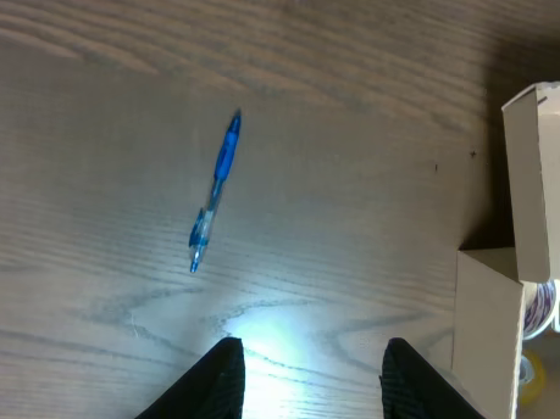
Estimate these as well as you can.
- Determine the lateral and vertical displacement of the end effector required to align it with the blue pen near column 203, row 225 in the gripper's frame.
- left by 9cm, down by 9cm
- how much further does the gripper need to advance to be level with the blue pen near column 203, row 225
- 24cm
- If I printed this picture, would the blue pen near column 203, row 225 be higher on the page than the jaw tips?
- yes
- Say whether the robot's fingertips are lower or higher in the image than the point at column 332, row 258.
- lower
